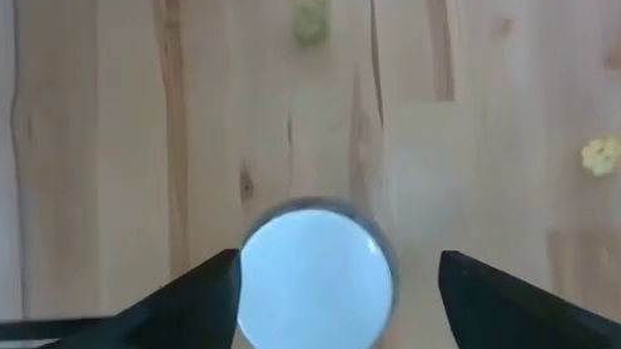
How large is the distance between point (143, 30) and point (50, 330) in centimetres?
19.2

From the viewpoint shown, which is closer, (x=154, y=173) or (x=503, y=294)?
(x=503, y=294)

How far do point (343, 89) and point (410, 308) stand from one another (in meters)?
0.134

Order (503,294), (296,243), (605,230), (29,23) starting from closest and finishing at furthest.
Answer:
(503,294) → (296,243) → (605,230) → (29,23)

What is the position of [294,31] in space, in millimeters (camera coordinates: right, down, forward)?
(-10, -87, 253)

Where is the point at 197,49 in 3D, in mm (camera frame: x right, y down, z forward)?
(-71, -77, 255)

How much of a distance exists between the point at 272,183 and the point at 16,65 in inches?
7.15

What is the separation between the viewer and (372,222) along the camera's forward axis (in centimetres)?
23.6

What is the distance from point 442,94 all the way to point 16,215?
0.270m

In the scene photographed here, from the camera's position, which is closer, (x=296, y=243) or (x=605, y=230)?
(x=296, y=243)

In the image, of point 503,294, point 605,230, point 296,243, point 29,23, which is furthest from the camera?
point 29,23

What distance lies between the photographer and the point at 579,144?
9.35 inches

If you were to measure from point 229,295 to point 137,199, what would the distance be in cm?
17.4

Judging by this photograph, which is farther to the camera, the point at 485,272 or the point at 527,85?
the point at 527,85

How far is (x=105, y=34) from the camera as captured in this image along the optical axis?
258mm

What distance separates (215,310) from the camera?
0.083 meters

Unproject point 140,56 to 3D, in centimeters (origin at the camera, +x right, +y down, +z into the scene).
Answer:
(-10.6, -7.3, 25.5)

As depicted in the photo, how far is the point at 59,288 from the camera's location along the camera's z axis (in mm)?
237

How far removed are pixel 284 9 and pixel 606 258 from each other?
0.239 meters

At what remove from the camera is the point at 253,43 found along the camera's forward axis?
25.4 centimetres

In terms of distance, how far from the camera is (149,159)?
246mm

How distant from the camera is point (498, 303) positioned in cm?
7.7

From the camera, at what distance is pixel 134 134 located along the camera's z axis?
24.8 centimetres
